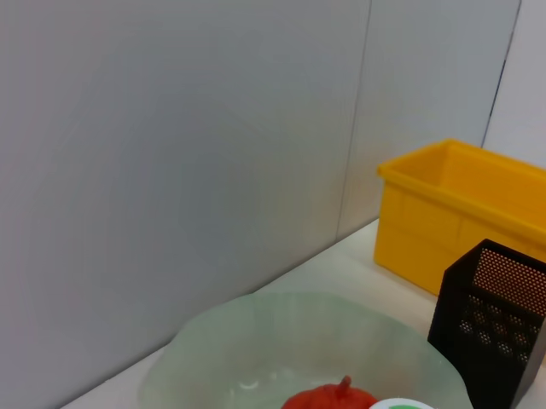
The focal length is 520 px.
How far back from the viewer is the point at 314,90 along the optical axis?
487 millimetres

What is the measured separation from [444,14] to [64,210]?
499mm

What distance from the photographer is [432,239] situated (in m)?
0.511

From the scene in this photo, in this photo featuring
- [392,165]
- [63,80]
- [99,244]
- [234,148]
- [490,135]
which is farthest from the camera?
[490,135]

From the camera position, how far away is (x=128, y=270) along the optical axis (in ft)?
1.298

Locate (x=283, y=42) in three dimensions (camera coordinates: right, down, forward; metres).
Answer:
(0.014, -0.137, 0.432)

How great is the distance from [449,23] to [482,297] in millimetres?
400

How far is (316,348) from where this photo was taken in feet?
1.389

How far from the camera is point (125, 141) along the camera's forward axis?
13.84 inches

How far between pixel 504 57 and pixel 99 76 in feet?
2.303

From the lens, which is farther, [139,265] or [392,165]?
[392,165]

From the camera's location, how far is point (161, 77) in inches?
13.98

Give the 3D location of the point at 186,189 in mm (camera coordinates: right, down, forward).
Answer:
(-64, -14, 409)

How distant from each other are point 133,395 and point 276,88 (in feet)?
0.904

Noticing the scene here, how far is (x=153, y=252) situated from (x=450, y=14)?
18.33 inches

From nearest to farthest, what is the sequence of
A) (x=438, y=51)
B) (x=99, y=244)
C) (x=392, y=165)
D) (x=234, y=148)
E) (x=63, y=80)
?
(x=63, y=80) < (x=99, y=244) < (x=234, y=148) < (x=392, y=165) < (x=438, y=51)

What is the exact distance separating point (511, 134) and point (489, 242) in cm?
50.0

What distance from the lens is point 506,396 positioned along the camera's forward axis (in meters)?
0.380

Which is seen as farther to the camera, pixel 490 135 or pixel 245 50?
pixel 490 135

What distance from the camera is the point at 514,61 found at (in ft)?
2.671

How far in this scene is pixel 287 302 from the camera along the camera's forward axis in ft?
1.395

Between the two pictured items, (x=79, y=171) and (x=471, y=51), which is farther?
(x=471, y=51)

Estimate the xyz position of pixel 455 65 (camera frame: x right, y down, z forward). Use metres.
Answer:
(0.248, -0.187, 0.691)
